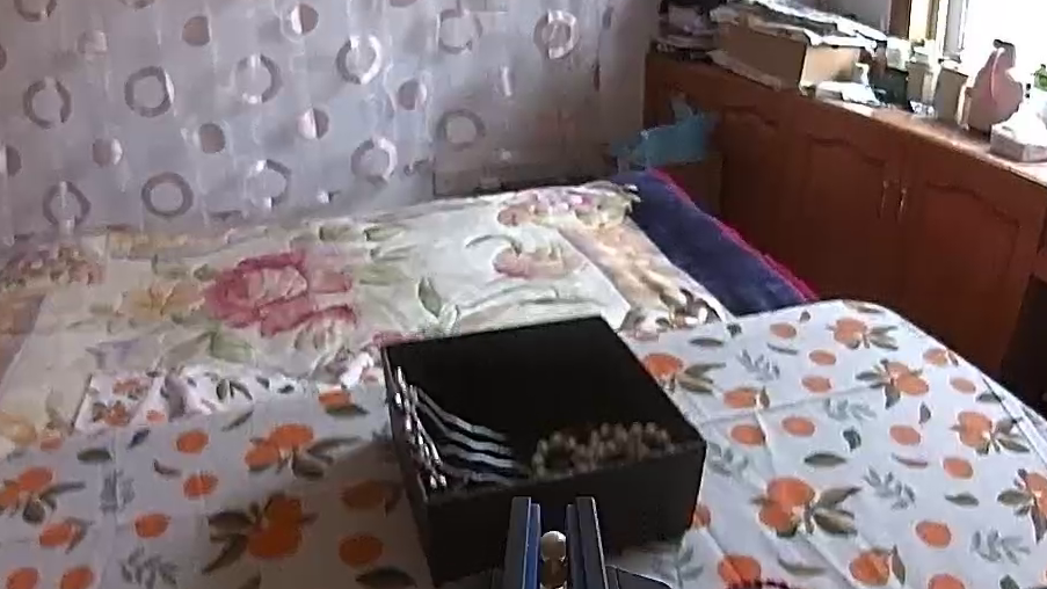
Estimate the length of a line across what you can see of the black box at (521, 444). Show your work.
Physical span ~ 13.4 cm
Opposite edges: (401, 466), (682, 415)
Span in the image = sqrt((682 - 401)**2 + (466 - 415)**2) = 286 px
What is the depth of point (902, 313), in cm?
155.2
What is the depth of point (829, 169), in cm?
166.9
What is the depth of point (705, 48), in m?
2.10
